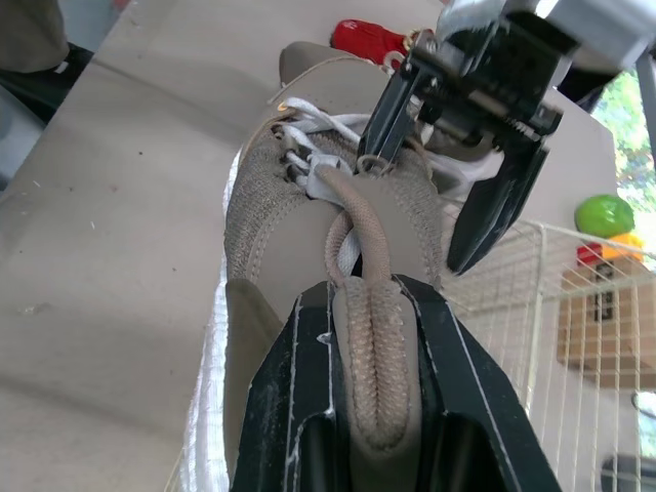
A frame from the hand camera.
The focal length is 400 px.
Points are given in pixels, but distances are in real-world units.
A straight line from pixel (466, 215) to pixel (83, 267) would be 262 mm long.
As for pixel (349, 383) and pixel (526, 182), the farther away is pixel (526, 182).
The segment joining pixel (42, 419) and pixel (83, 438) has a length of 27 mm.
The scene depth at pixel (78, 227) is 291 mm.
